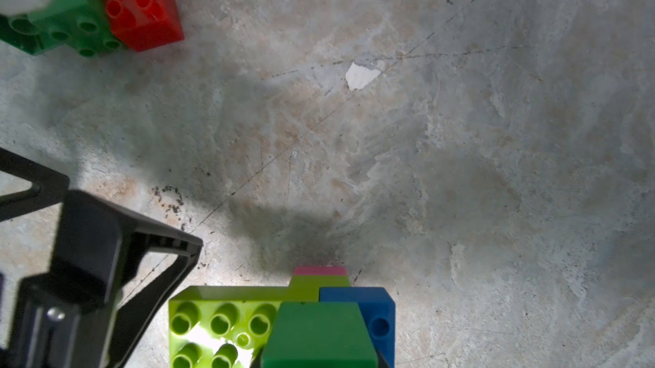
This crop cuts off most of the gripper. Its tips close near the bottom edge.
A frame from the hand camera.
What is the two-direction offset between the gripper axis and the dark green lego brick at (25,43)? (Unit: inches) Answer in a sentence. In gripper coordinates, pointing the fingers straight at the dark green lego brick at (25,43) calls for a shift of 6.4 in to the left and 4.0 in up.
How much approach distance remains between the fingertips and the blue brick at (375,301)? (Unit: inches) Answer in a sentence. Along where the gripper points, the separation between its tips and the blue brick at (375,301) is 0.9 in.
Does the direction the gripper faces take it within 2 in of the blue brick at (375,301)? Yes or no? yes
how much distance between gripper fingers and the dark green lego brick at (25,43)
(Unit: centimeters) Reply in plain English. Straight-line range from the fingertips to the dark green lego brick at (25,43): 22.1 cm.
